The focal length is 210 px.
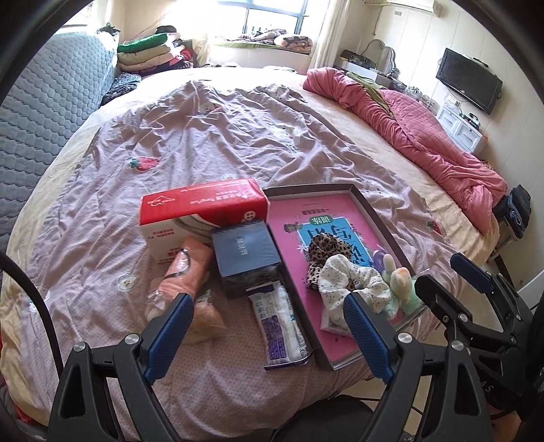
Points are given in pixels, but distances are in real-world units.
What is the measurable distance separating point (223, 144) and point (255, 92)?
44.3 cm

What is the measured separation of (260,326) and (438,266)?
0.422 metres

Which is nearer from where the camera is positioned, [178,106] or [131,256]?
[131,256]

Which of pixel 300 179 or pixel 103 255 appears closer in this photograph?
pixel 103 255

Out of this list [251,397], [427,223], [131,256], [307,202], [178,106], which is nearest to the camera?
[251,397]

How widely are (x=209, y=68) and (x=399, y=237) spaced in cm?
166.4

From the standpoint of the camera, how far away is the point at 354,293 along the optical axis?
0.107 m

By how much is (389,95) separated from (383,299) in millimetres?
1266

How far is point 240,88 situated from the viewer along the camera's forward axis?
0.734m

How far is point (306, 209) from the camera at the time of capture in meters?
0.386

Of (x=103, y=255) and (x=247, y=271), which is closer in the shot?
(x=247, y=271)

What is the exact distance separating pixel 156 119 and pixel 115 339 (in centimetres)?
57.9

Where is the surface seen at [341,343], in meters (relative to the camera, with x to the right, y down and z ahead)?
(0.097, 0.143, 0.247)

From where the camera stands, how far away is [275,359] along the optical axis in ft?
0.725

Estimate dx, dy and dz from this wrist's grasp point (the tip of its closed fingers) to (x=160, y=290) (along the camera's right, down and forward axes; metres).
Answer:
(-0.117, 0.022, 0.068)

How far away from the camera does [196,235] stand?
26.8 cm

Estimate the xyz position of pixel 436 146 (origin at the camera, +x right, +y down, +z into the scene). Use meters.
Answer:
(0.734, -0.405, 0.632)

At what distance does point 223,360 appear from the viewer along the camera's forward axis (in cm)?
22.0

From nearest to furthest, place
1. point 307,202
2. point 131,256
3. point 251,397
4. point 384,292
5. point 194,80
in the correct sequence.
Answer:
point 251,397 < point 384,292 < point 131,256 < point 307,202 < point 194,80

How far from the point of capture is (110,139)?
419 mm

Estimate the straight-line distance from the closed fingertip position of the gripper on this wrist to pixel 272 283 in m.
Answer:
0.150

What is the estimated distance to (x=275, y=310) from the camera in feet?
0.822

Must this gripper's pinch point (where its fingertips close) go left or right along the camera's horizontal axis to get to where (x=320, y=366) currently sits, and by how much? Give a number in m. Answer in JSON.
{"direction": "right", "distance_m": 0.066}

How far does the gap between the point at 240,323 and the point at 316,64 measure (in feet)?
10.560

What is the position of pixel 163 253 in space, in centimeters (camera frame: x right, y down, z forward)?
(-15.3, 2.2, 27.1)

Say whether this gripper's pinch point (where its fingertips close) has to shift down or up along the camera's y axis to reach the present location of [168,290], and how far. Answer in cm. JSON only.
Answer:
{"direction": "down", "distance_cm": 2.1}

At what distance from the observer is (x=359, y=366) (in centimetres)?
24.7
